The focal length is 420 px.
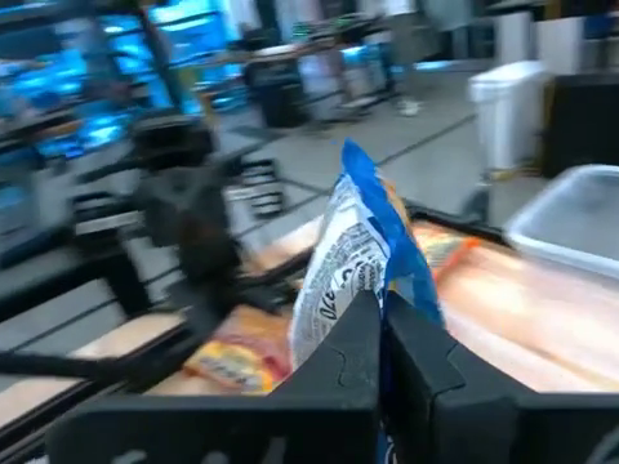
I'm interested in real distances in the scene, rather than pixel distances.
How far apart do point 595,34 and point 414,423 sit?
3.547m

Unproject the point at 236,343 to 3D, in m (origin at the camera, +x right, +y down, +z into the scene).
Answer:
(-0.088, 0.137, 0.521)

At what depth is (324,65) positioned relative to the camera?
15.950 ft

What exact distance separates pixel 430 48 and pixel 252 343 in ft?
17.078

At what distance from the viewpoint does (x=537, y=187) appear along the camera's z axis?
97.93 inches

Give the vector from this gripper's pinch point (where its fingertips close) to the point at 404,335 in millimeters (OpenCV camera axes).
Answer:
(-1, 0, -30)

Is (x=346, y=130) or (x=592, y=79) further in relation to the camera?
(x=346, y=130)

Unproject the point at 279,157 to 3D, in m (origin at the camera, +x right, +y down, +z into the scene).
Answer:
(-0.297, -0.749, 4.291)

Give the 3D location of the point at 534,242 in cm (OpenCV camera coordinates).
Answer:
(20.8, 1.0, 37.1)

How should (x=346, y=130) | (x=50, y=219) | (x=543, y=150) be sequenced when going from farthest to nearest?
(x=346, y=130) > (x=543, y=150) > (x=50, y=219)

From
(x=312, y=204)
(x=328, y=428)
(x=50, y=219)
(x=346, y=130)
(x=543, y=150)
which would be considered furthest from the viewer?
(x=346, y=130)

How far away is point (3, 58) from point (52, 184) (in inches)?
132.06

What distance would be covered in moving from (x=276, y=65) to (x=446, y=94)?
78.98 inches

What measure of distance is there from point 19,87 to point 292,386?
14.382 feet

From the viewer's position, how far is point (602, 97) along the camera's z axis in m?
2.082

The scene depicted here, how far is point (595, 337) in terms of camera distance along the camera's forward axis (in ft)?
1.429

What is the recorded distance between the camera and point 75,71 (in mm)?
3706

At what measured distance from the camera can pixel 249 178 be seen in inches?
16.25

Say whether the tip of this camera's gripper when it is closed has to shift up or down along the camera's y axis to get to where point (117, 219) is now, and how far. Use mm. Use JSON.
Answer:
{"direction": "up", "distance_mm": 30}

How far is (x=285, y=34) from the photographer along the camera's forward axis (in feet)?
15.709

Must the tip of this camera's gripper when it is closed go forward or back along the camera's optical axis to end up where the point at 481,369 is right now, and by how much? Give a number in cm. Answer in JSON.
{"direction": "back", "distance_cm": 4.4}

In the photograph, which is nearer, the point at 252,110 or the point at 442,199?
the point at 442,199

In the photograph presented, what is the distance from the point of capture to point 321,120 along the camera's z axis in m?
5.053

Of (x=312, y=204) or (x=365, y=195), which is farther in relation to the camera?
(x=312, y=204)

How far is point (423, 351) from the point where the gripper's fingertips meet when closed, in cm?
3.7

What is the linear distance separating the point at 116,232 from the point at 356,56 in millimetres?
4923

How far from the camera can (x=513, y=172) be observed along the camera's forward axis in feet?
8.972
